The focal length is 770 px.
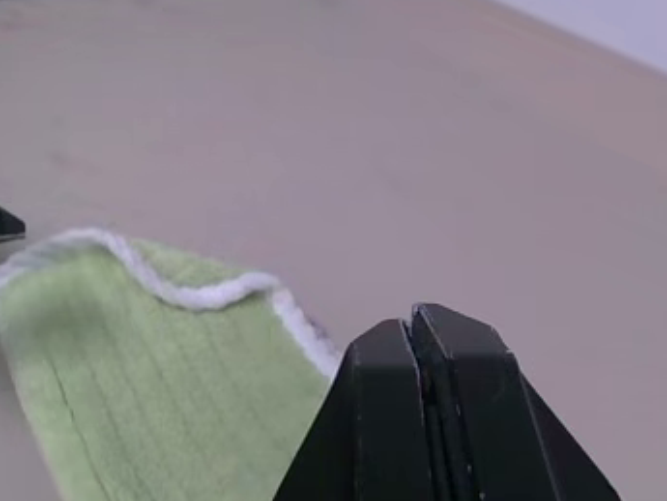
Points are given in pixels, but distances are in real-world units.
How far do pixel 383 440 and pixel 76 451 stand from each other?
0.699ft

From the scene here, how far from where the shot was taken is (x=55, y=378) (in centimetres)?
27.8

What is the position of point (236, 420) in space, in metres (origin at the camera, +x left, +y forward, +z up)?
(0.034, 0.270, -0.061)

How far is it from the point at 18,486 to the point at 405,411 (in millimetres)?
207

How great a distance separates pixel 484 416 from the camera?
0.068 metres

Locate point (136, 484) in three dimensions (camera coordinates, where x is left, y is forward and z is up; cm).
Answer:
(6.3, 24.2, -7.5)

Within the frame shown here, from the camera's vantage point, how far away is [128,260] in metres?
0.326

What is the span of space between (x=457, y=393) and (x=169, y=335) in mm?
242

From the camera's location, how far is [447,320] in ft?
0.284

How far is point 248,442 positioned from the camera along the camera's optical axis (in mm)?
263

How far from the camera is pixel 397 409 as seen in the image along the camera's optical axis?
6.9 cm

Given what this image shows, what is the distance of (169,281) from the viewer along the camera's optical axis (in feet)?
1.059

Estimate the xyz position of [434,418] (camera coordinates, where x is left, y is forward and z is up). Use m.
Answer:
(-0.009, 0.071, -0.016)

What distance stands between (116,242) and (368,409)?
283 mm

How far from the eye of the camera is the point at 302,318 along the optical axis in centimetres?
31.9

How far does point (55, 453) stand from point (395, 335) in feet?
0.659

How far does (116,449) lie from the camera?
9.93 inches
